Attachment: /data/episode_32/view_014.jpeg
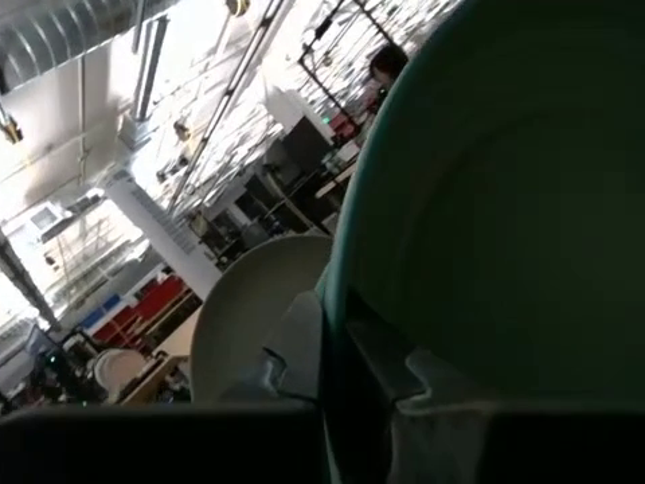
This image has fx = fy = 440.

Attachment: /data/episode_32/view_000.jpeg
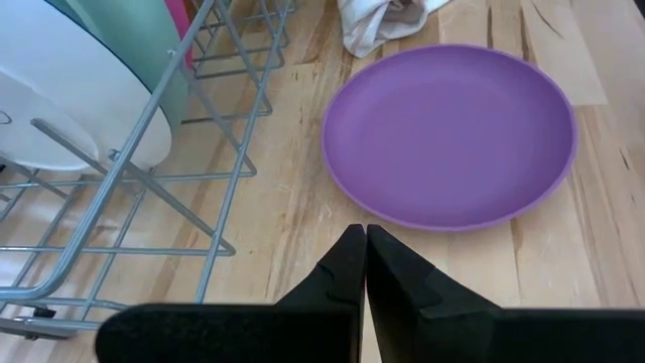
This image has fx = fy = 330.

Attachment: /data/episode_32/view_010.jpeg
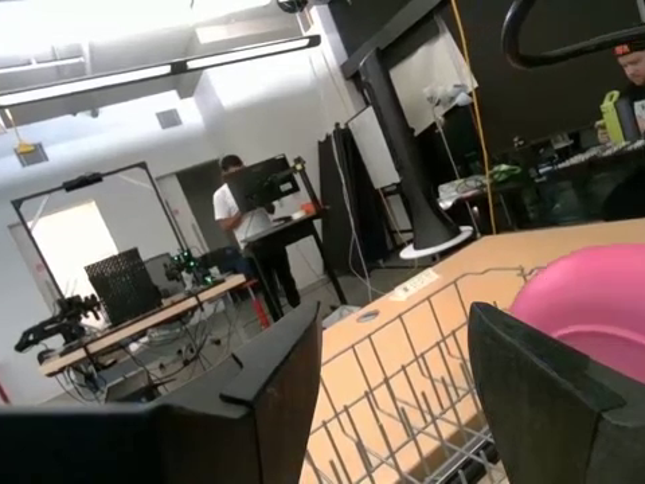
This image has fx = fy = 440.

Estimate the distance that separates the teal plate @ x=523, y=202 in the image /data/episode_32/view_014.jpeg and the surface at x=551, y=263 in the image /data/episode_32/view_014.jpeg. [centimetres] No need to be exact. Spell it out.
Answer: Two centimetres.
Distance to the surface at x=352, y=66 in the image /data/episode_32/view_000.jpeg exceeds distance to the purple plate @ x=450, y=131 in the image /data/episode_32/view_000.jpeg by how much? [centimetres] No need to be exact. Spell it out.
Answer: Eight centimetres.
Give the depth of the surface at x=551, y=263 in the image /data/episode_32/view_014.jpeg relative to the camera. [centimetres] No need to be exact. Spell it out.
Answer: Sixteen centimetres.
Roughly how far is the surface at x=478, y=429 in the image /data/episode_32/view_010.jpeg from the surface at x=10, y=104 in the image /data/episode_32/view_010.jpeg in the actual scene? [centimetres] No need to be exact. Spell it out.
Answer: Three hundred fifty-five centimetres.
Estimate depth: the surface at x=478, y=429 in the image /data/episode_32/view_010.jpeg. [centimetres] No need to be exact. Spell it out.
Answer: Fifty-six centimetres.
